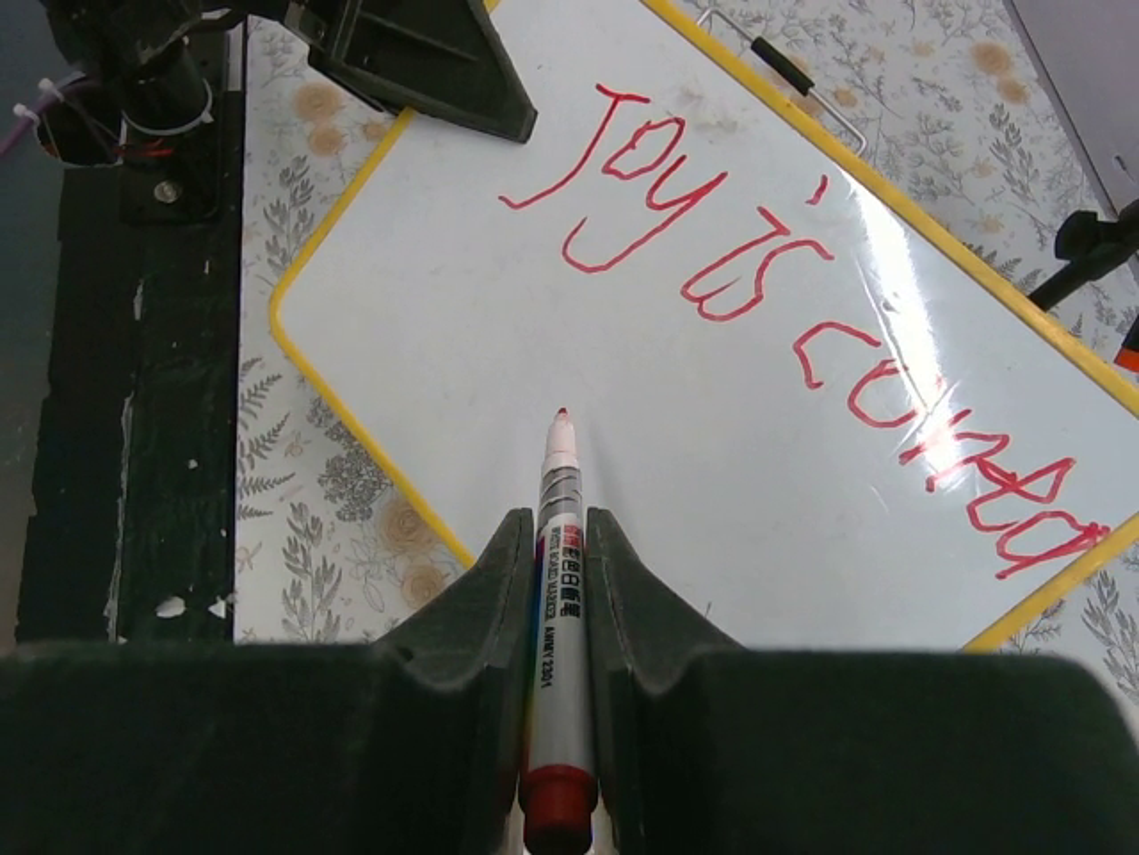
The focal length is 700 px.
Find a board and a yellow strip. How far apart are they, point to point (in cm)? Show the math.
Board: pixel (840, 435), depth ≈ 23.6 cm
Yellow strip: pixel (1086, 360), depth ≈ 21.5 cm
Offset across the image ≈ 7.3 cm
Depth offset = 23.6 - 21.5 = 2.1 cm
Total distance = √(offset across the image² + depth offset²) = √(7.3² + 2.1²) = 7.6 cm
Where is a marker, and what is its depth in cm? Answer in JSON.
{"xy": [559, 784], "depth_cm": 7.9}
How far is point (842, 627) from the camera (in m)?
0.234
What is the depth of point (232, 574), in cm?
43.1
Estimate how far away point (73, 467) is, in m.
0.443
